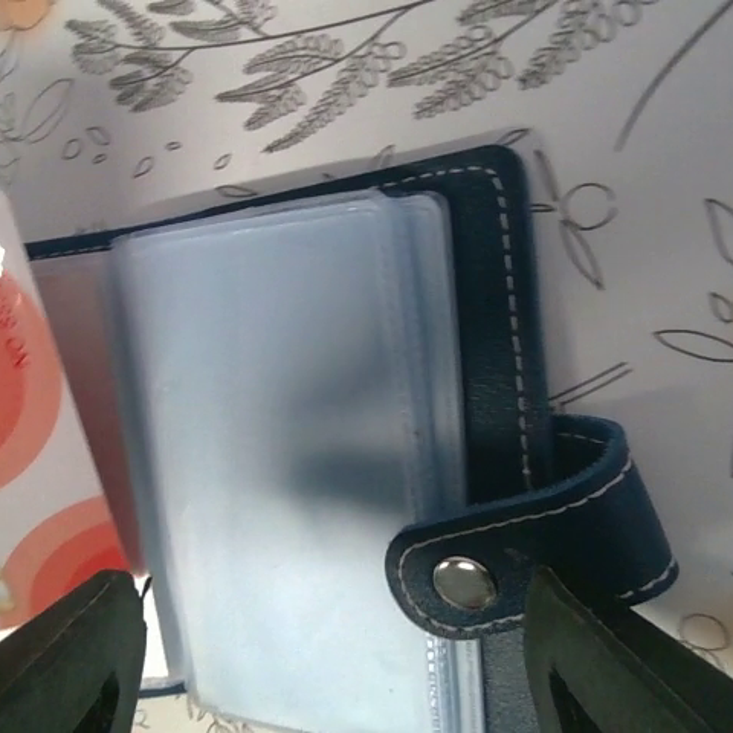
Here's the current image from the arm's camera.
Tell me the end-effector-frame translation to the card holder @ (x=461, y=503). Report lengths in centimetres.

Right 2 centimeters, up 1 centimeter and forward 1 centimeter

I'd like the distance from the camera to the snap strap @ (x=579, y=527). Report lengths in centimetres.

Around 9 centimeters

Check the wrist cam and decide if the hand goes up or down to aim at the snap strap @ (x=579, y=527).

Up

